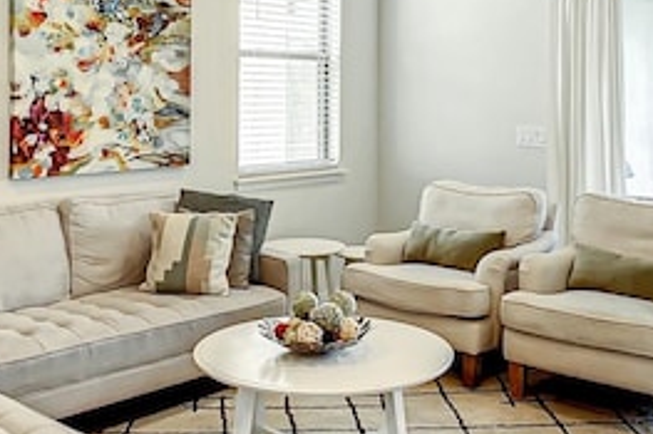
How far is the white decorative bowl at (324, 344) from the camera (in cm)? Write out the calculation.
Edges: (260, 330), (370, 328)
Real size ≈ 36.6 cm
Size in the image = √((370 - 260)² + (330 - 328)²) = 110 px
Focal length ≈ 880 px
Distance = focal length · real size / size in the image = 880 · 36.6 / 110 = 292.8 cm
